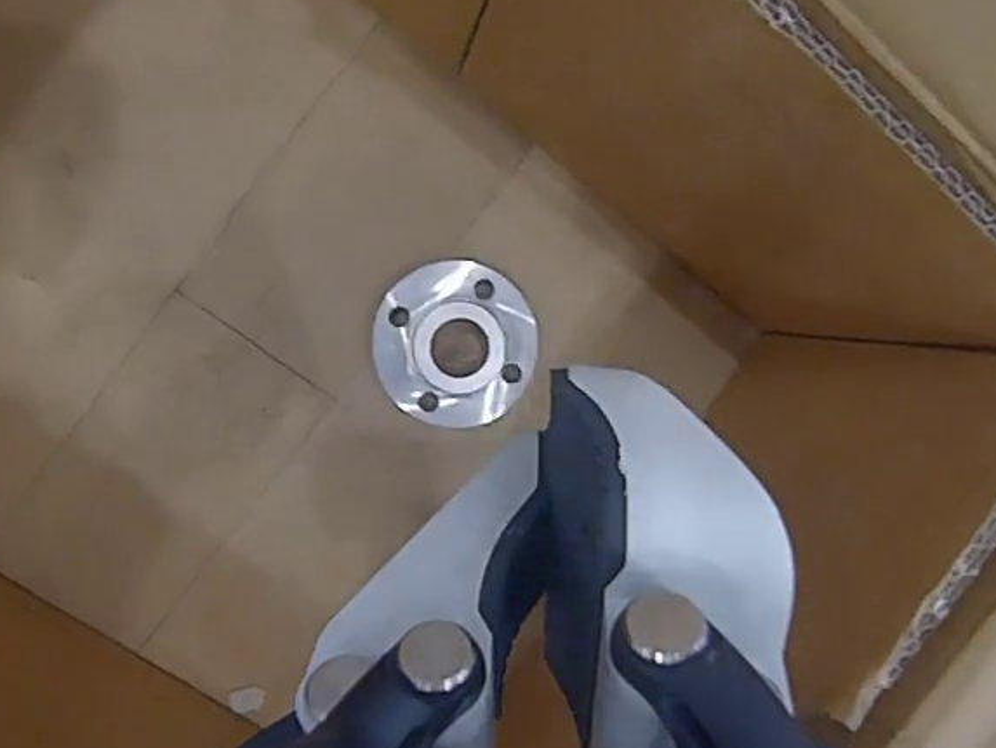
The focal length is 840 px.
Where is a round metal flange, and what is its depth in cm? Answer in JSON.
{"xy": [456, 331], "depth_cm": 28.1}
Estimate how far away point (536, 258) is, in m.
0.29
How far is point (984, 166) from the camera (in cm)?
13.9
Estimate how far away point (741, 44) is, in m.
0.15
